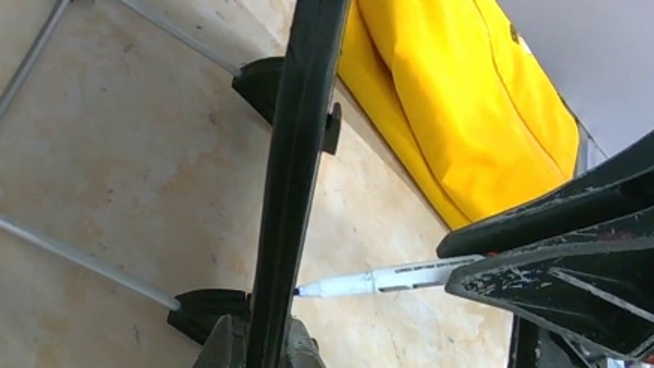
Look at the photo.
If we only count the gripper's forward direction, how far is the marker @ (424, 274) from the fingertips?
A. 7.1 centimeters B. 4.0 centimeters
A
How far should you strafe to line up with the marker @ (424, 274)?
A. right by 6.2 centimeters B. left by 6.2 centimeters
A
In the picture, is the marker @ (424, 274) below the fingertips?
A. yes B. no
B
